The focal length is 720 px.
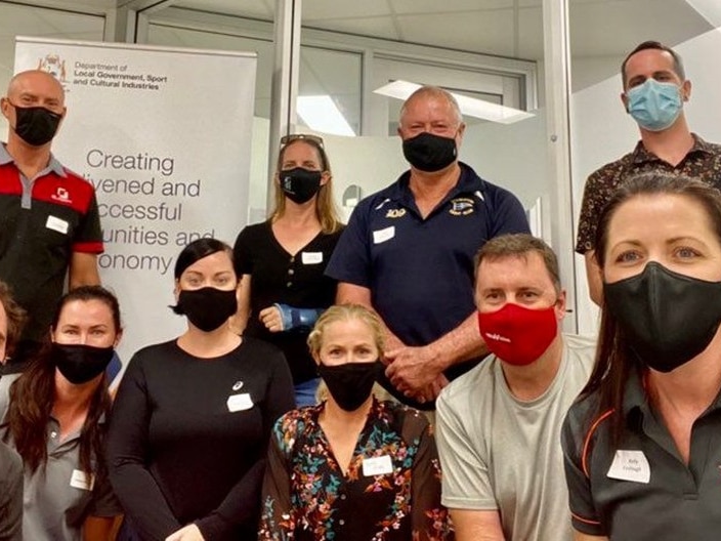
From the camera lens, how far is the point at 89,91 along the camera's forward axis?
3410 mm

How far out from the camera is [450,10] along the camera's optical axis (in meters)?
3.99

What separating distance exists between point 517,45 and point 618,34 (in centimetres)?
52

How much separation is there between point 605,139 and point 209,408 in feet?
5.85

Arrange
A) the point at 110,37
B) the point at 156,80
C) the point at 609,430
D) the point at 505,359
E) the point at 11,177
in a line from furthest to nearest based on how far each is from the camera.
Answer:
1. the point at 110,37
2. the point at 156,80
3. the point at 11,177
4. the point at 505,359
5. the point at 609,430

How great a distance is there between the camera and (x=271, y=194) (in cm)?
332

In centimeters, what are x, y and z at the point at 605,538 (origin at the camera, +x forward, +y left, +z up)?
(127, -43, -47)

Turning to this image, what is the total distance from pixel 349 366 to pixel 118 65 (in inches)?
87.5

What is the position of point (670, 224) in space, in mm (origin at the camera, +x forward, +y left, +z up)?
(1151, -497, 73)

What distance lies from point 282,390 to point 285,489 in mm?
341

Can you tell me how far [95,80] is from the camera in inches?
135

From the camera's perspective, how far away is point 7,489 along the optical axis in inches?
69.0

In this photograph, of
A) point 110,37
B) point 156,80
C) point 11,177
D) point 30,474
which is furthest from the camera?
point 110,37

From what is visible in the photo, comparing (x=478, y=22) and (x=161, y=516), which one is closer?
(x=161, y=516)

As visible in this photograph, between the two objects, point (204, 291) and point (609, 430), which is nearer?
point (609, 430)

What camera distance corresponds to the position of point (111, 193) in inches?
130

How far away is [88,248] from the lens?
2.92 metres

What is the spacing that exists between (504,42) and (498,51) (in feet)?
0.24

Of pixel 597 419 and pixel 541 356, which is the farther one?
pixel 541 356

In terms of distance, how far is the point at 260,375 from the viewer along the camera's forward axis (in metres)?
2.24

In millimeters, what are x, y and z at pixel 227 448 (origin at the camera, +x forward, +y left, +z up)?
(2146, 397, -531)

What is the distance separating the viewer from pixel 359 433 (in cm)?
206

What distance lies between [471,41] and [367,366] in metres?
2.58
